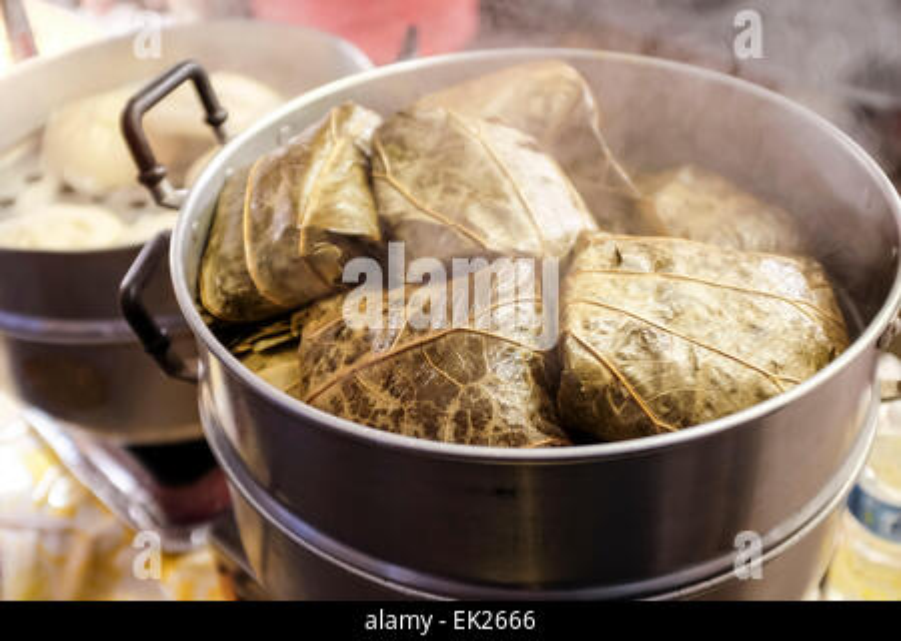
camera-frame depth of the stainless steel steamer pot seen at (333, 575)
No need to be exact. Approximately 551 mm
